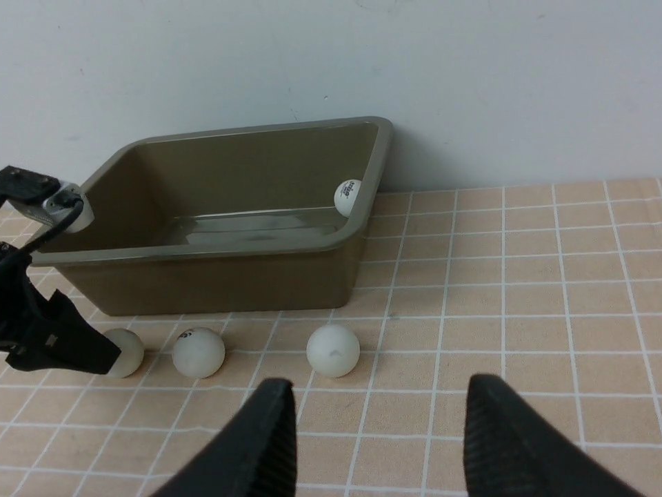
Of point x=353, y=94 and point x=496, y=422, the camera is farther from point x=353, y=94.
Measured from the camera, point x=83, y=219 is 17.3 inches away.
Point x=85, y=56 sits 27.1 inches from the camera.
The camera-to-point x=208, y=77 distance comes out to 26.1 inches.
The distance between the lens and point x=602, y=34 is 21.0 inches.
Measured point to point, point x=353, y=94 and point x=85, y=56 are 11.6 inches apart.
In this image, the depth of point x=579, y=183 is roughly 24.2 inches.
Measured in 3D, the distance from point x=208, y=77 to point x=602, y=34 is 15.1 inches.
